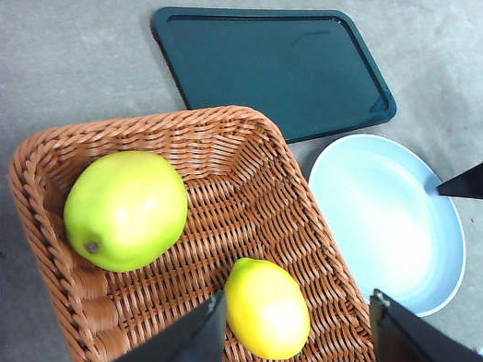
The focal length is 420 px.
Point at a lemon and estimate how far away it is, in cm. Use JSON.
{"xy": [266, 307], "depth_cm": 28.9}
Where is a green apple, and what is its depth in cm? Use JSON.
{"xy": [126, 210], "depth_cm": 25.4}
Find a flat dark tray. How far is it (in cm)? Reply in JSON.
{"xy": [274, 67], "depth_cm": 46.7}
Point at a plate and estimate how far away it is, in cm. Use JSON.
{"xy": [394, 228], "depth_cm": 46.8}
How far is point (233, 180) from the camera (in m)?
0.379
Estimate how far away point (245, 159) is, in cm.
37.1
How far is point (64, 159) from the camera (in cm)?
27.9
